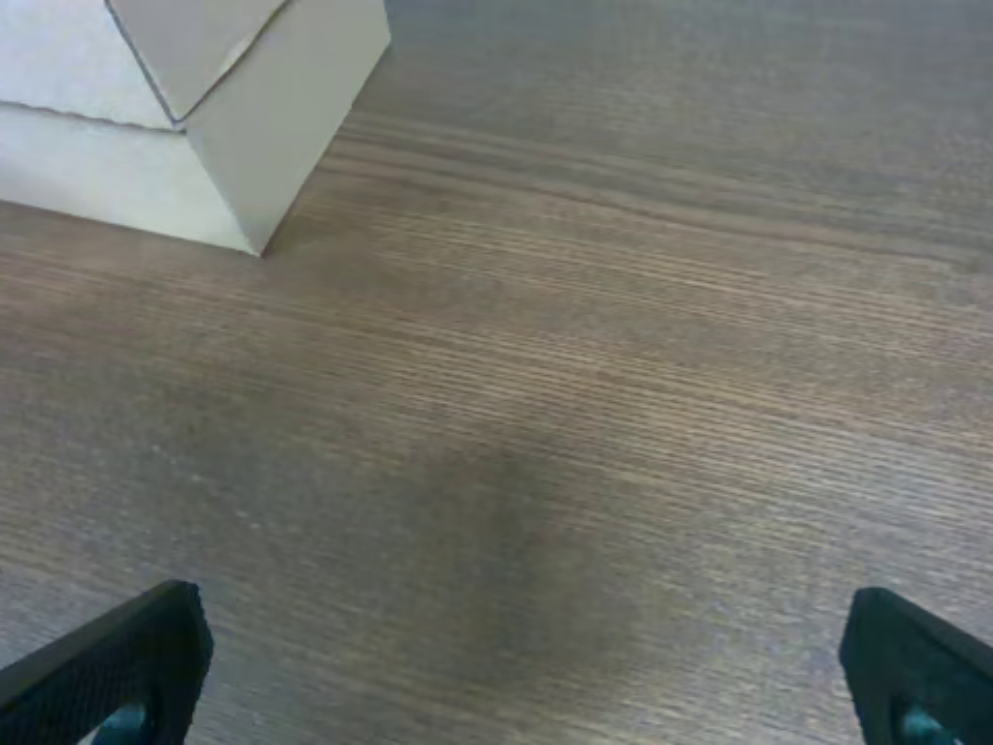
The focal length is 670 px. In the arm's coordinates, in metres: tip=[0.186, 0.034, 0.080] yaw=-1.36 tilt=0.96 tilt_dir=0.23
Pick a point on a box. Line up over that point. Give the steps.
Box: pixel (141, 114)
Where the gripper would land: (539, 682)
Error right in the picture ≈ -0.115 m
Error up in the picture ≈ 0.144 m
Picture right, in the arm's axes = (cos(yaw), sin(yaw)) = (cos(-1.36), sin(-1.36)) = (0.209, -0.978)
Picture up, in the arm's axes = (-sin(yaw), cos(yaw)) = (0.978, 0.209)
Move = error right × picture right + error up × picture up = -0.115 × (0.209, -0.978) + 0.144 × (0.978, 0.209) = (0.117, 0.143) m
New position = tip + move = (0.186, 0.034) + (0.117, 0.143) = (0.303, 0.177) m
Distance to move = √(0.117² + 0.143²) = 0.185 m
Lined up before moving (within 0.02 m)? 0.185 ≥ 0.02, so no
